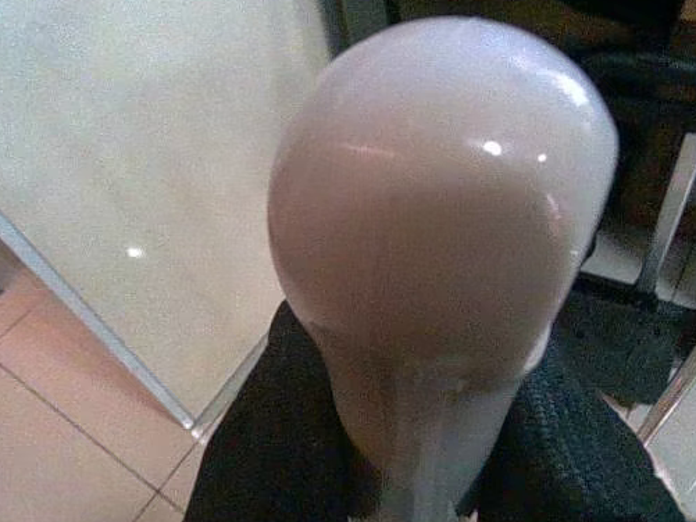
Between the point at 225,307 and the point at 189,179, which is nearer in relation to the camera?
the point at 189,179

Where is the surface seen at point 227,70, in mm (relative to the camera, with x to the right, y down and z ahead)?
(-159, -251, 744)

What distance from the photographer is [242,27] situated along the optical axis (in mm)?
741

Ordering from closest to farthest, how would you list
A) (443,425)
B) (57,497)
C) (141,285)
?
(443,425)
(141,285)
(57,497)

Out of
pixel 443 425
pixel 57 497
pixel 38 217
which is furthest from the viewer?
pixel 57 497

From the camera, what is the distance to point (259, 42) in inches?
30.41

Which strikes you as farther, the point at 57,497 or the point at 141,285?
the point at 57,497

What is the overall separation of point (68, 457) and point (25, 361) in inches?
9.42

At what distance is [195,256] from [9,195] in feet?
0.886

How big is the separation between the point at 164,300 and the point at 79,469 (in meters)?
0.342

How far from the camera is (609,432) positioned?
62 mm

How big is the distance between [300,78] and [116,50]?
0.307 metres

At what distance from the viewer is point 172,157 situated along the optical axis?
0.719 meters

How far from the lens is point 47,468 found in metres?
0.899

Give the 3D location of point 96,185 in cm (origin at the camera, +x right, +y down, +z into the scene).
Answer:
(-28.9, -8.7, 64.9)

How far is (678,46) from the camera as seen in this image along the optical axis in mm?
718

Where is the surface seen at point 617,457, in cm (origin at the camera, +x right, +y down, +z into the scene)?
(2.9, 2.1, 6.0)

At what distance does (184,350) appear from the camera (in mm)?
840

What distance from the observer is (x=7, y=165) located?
0.563m

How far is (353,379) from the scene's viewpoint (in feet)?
0.197

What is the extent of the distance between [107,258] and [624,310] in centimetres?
73.4

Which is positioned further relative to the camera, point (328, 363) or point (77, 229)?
point (77, 229)

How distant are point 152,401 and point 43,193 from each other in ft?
1.506
